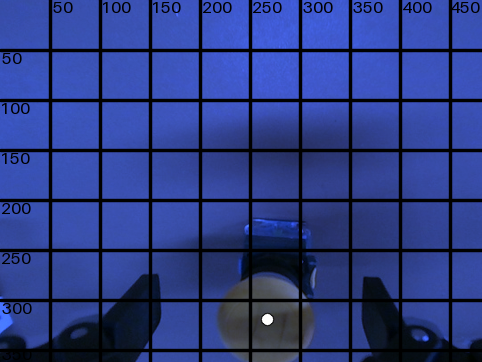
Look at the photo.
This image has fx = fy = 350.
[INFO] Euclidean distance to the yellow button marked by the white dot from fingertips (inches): 1.2
